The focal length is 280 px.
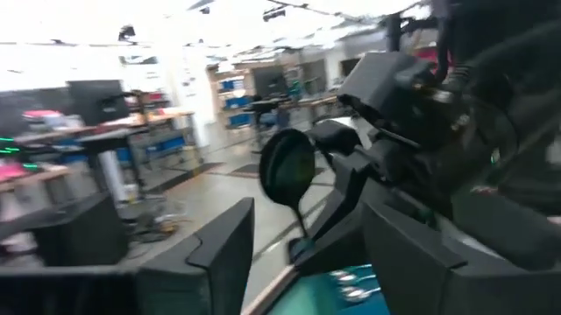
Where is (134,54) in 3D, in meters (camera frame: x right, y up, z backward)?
(-2.512, 1.787, -4.768)

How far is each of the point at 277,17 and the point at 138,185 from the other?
395.2 centimetres

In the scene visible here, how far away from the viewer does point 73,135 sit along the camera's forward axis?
10.176ft

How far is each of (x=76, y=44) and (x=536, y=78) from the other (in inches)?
210.22

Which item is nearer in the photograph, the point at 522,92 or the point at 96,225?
the point at 522,92

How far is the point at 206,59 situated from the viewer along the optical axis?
18.495 ft

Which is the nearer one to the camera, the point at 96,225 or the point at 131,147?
the point at 96,225

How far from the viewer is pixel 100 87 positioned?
2785 mm

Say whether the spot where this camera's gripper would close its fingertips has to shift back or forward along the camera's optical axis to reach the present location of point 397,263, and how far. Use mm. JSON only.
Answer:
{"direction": "back", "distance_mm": 31}

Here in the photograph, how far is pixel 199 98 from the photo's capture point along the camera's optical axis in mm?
5670

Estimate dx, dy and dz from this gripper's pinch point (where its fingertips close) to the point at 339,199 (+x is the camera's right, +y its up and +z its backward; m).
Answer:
(0.029, -0.008, -0.086)

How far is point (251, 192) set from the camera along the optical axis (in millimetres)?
3425

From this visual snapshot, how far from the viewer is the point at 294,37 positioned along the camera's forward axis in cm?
540.7

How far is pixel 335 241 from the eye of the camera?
0.18 meters

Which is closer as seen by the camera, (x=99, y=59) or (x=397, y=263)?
(x=397, y=263)

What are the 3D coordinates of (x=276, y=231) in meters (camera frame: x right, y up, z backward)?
(-0.057, -0.625, -2.485)

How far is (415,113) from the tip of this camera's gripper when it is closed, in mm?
80

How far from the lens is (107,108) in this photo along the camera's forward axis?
2849 millimetres

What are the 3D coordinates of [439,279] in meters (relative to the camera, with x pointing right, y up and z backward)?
(0.034, -0.026, -0.061)

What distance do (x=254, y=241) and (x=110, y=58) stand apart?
4.03 metres

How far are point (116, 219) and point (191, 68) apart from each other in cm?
384.9

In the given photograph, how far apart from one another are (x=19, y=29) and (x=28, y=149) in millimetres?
2374

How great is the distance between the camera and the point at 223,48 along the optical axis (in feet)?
18.20

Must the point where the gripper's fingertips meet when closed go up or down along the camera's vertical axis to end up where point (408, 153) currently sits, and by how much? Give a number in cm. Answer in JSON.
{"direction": "up", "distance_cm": 2.3}

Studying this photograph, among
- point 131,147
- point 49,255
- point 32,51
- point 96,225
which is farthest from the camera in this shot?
point 32,51

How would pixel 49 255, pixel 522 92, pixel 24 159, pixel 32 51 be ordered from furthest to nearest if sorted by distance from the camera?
pixel 32 51, pixel 24 159, pixel 49 255, pixel 522 92

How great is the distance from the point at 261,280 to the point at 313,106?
3496mm
